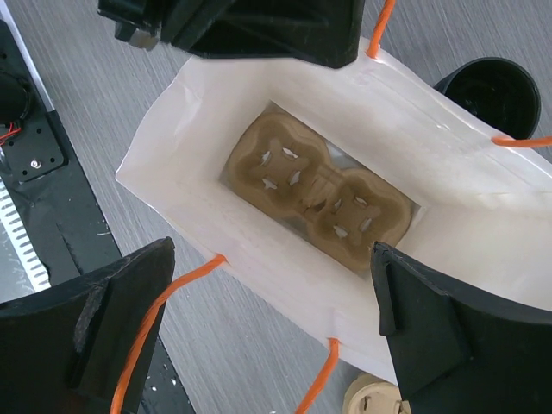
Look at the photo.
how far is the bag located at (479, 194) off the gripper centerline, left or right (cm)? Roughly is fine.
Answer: I'd say 15 centimeters to the right.
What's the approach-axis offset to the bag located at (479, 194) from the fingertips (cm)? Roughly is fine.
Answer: Still 8 centimeters.
